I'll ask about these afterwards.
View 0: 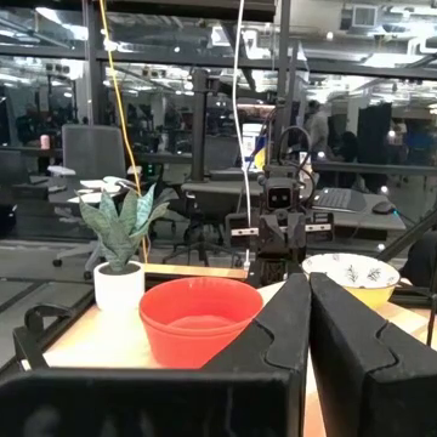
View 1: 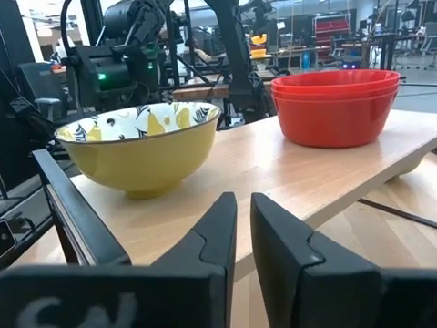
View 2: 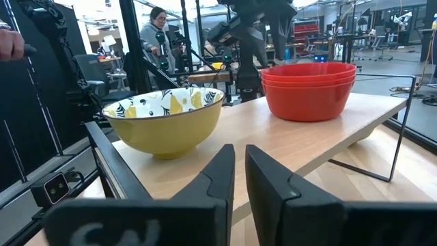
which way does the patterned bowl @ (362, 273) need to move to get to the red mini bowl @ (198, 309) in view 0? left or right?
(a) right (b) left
b
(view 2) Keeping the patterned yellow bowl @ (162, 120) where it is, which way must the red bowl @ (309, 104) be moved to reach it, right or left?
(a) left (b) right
a
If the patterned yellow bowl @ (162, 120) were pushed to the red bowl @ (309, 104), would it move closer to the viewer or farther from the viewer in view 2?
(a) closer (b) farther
b
